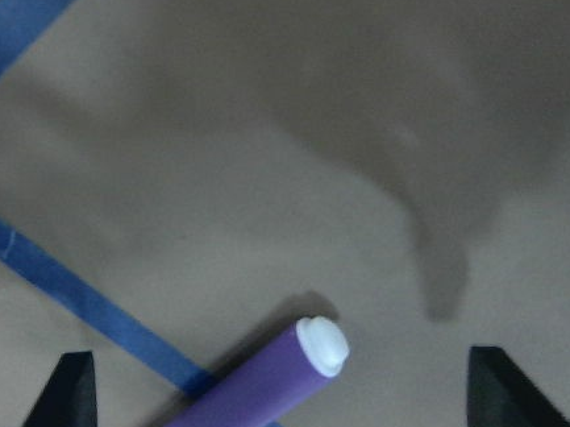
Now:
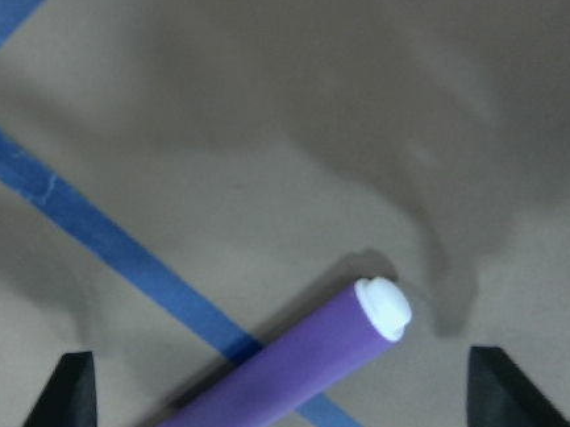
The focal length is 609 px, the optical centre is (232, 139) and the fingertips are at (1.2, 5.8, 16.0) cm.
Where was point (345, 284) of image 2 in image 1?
[289, 322]
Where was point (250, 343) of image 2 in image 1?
[207, 377]
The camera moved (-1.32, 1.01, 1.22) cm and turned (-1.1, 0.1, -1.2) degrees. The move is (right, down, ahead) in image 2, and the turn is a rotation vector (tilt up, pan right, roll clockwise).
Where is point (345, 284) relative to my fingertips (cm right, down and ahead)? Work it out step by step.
In image 1: (289, 322)
Lens distortion: small
Without the rotation = (289, 322) rotated by (1.1, -0.1, 1.2) degrees = (284, 310)
Shift in x = 284 - 345 = -61 px
Pixels from centre = 284 - 232 = 52 px
Depth = (focal length × move right - pixels from centre × move ahead) / shift = (609 × (-1.32) - 52 × 1.22) / (-61) = (-803.88 - 63.44) / (-61) = -867.32 / (-61) = 14.2 cm
Right of the camera = (x - centre x) × depth / focal length = (345 - 232) × 14.2 / 609 = 2.6 cm
Down from the camera = (y - centre y) × depth / focal length = (284 - 139) × 14.2 / 609 = 3.4 cm
From the fingertips = (right, down, depth) - fingertips = (2.6, 3.4, 14.2) - (1.2, 5.8, 16.0) = (1.4, -2.4, -1.8) cm
Is that point where the fingertips would close? no
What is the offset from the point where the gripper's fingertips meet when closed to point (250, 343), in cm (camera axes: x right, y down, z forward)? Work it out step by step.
In image 1: (207, 377)
Lens distortion: small
Without the rotation = (207, 377) rotated by (1.1, -0.1, 1.2) degrees = (201, 363)
Shift in x = 201 - 250 = -49 px
Pixels from centre = 201 - 232 = -31 px
Depth = (focal length × move right - pixels from centre × move ahead) / shift = (609 × (-1.32) - (-31) × 1.22) / (-49) = (-803.88 - (-37.82)) / (-49) = -766.06 / (-49) = 15.6 cm
Right of the camera = (x - centre x) × depth / focal length = (250 - 232) × 15.6 / 609 = 0.5 cm
Down from the camera = (y - centre y) × depth / focal length = (343 - 139) × 15.6 / 609 = 5.2 cm
From the fingertips = (right, down, depth) - fingertips = (0.5, 5.2, 15.6) - (1.2, 5.8, 16.0) = (-0.7, -0.6, -0.4) cm
Is that point where the fingertips would close? yes
